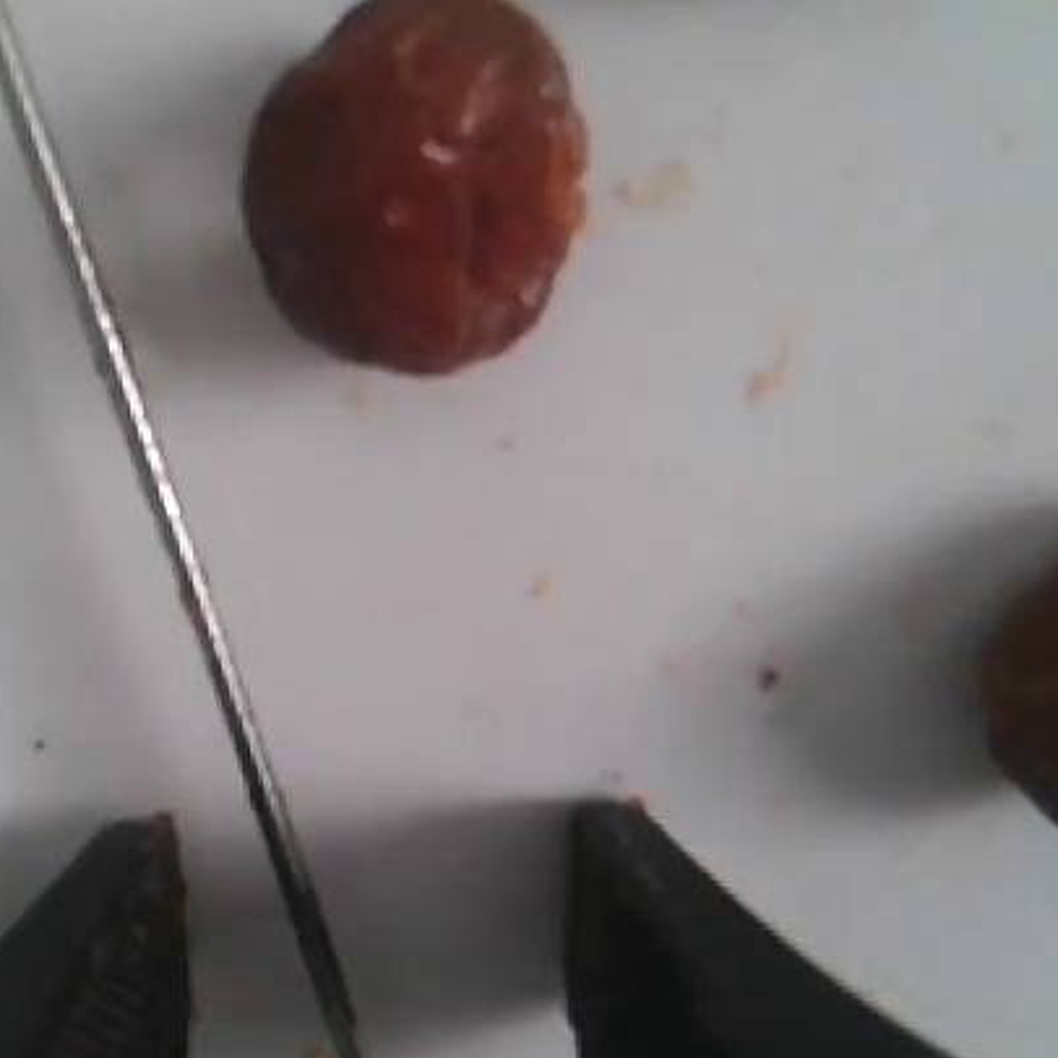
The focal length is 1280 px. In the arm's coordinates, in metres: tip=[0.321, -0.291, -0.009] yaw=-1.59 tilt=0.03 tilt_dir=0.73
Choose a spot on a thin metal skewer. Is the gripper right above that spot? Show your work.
Thin metal skewer: pixel (115, 368)
Where the gripper would land: (370, 883)
Gap right in the image ≈ -0.022 m
Gap up in the image ≈ 0.050 m
Image right, in the arm's axes = (cos(yaw), sin(yaw)) = (cos(-1.59), sin(-1.59)) = (-0.019, -1.000)
Image up, in the arm's axes = (-sin(yaw), cos(yaw)) = (1.000, -0.019)
Move = gap right × image right + gap up × image up = -0.022 × (-0.019, -1.000) + 0.050 × (1.000, -0.019) = (0.050, 0.021) m
Goal = tip + move = (0.321, -0.291) + (0.050, 0.021) = (0.371, -0.270) m
Length of the move = √(0.050² + 0.021²) = 0.054 m
Lined up (within 0.02 m)? 0.054 ≥ 0.02, so no
